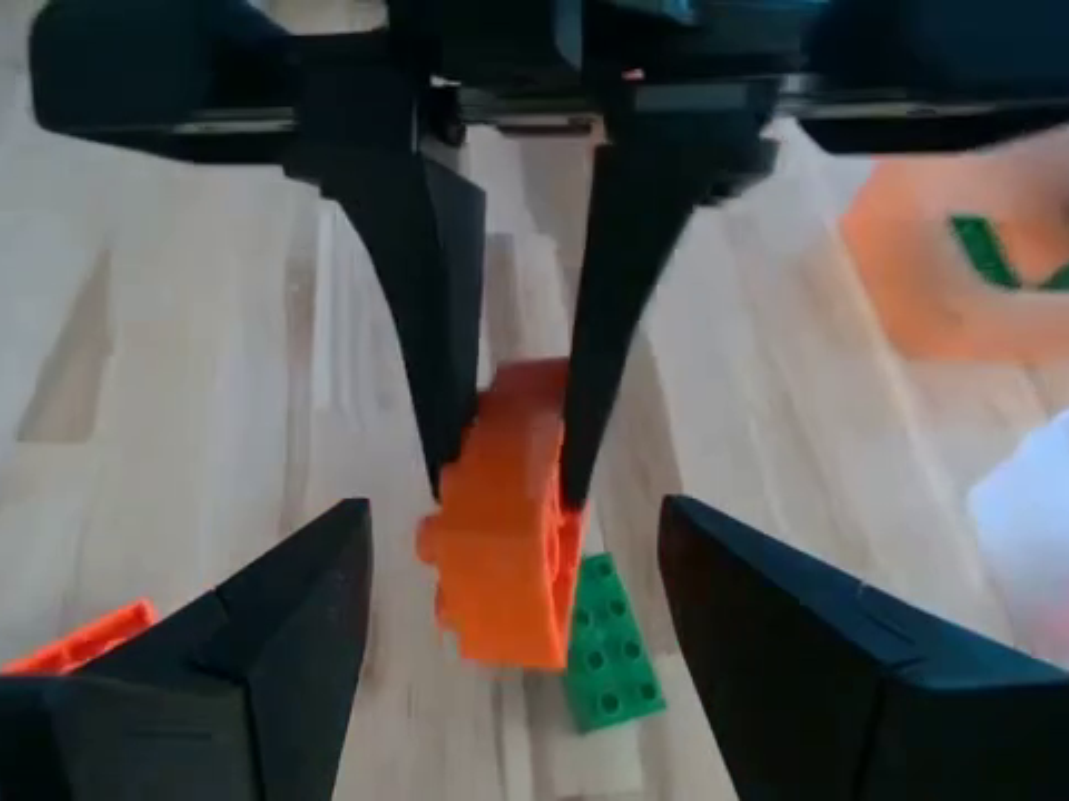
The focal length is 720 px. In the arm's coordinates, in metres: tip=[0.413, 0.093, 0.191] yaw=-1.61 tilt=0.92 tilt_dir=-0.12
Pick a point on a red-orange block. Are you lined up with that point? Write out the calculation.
Red-orange block: at (499, 541)
Spot straight below the gripper: (429, 721)
Error right in the image ≈ 0.001 m
Error up in the image ≈ 0.009 m
Image right, in the arm's axes = (cos(yaw), sin(yaw)) = (cos(-1.61), sin(-1.61)) = (-0.039, -0.999)
Image up, in the arm's axes = (-sin(yaw), cos(yaw)) = (0.999, -0.039)
Move = error right × image right + error up × image up = 0.001 × (-0.039, -0.999) + 0.009 × (0.999, -0.039) = (0.009, -0.001) m
Goal = tip + move = (0.413, 0.093) + (0.009, -0.001) = (0.422, 0.092) m
Length of the move = √(0.009² + (-0.001)²) = 0.009 m
Lined up (within 0.02 m)? 0.009 < 0.02, so yes
